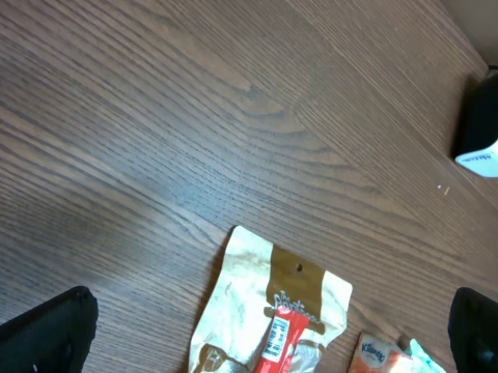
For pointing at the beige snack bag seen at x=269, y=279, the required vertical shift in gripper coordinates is down.
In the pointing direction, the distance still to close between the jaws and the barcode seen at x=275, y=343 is 0.12 meters.
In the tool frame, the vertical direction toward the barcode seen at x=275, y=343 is down.
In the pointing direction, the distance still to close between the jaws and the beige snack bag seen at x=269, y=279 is 0.15 meters.
